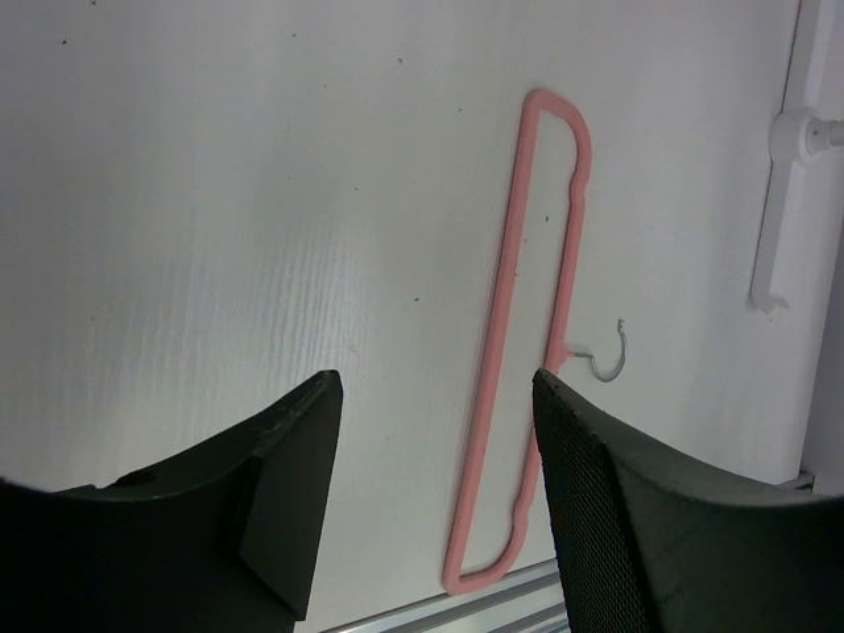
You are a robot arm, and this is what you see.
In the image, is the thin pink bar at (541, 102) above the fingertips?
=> Yep.
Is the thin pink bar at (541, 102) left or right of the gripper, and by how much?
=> Right 2.8 in.
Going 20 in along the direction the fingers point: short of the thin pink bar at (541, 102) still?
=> Nope.
